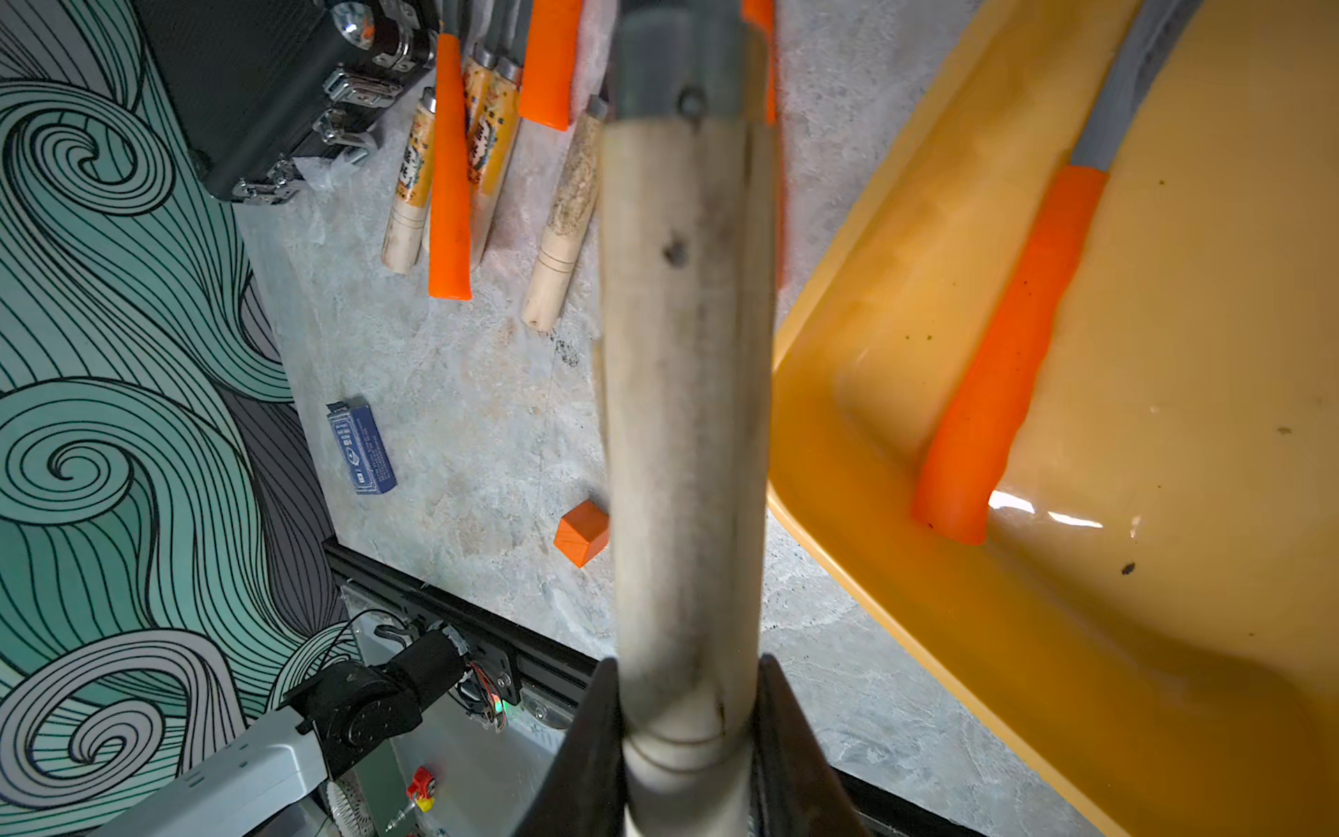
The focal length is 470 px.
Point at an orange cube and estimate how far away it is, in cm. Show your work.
Pixel: (583, 530)
Endpoints: (565, 514), (601, 550)
Size in pixels = sqrt((601 - 565)^2 + (550 - 514)^2) = 51 px
Real size: about 3.7 cm
Depth = focal length * real size / size in pixels = 470 * 3.7 / 51 = 34.1 cm
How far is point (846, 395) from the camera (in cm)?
23.3
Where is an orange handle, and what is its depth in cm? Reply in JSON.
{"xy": [987, 408], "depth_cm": 19.3}
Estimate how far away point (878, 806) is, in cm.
30.9
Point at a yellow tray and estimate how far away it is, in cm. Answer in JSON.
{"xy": [1155, 678], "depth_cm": 19.8}
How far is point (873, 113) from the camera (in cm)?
20.3
